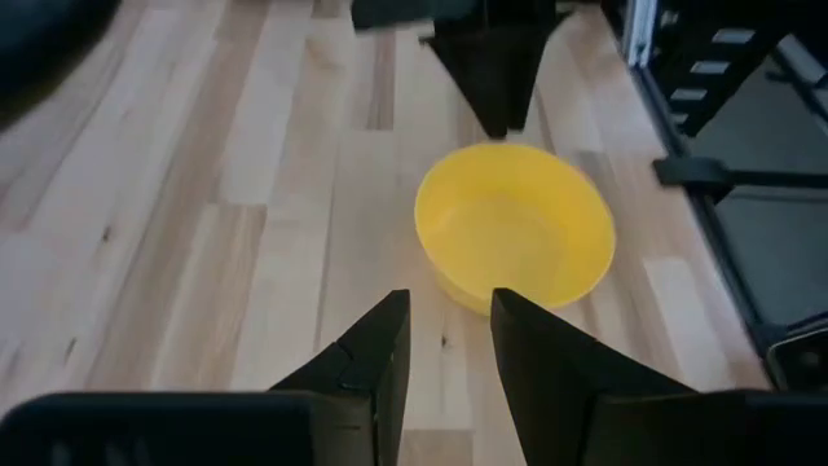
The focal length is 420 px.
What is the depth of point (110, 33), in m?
0.392
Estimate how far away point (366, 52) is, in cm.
40.0
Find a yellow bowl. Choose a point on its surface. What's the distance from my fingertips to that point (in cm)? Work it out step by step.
Where the fingertips would meet: pixel (455, 310), depth ≈ 11.0 cm
Yellow bowl: pixel (515, 232), depth ≈ 29.4 cm
Forward = object depth - fingertip depth = 29.4 - 11.0 = 18.4 cm
Right of the fingertips ≈ 5.9 cm
Down from the fingertips ≈ -2.3 cm
Distance = sqrt(forward^2 + right^2 + down^2) = sqrt(18.4^2 + 5.9^2 + (-2.3)^2) = 19.5 cm
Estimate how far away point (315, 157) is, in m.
0.325
